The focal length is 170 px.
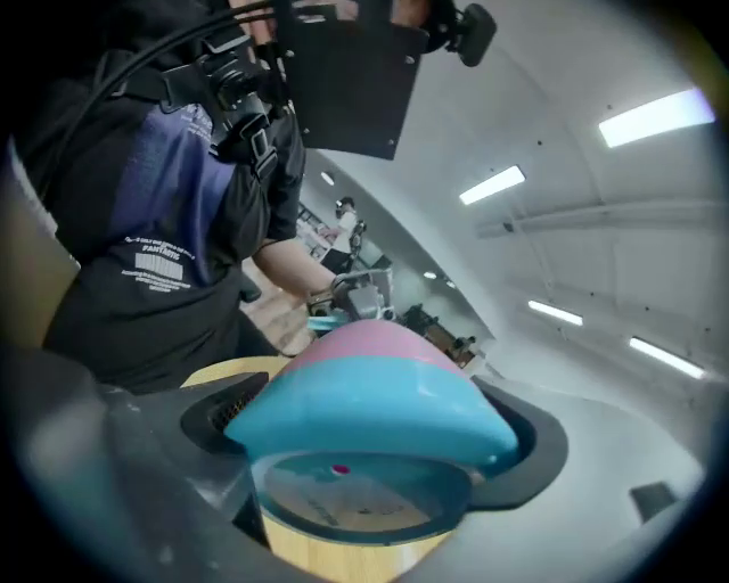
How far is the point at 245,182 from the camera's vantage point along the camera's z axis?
0.616 ft

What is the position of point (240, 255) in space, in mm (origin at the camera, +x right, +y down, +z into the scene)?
(-206, -61, 253)

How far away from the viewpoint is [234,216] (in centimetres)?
19.8

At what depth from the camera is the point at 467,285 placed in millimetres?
4684

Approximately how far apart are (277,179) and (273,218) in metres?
0.092

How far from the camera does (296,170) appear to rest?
0.284 meters

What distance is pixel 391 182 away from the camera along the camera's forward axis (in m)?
3.890

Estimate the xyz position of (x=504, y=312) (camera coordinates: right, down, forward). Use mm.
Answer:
(4943, 740, 5010)

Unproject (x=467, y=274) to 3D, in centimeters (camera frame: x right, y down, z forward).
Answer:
(309.4, -48.7, 461.1)

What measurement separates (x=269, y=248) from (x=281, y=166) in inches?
7.69

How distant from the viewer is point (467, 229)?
422.6 centimetres

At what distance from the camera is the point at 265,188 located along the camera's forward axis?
25.1cm

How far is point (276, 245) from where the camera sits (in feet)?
1.265

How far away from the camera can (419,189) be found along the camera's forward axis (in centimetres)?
391.5
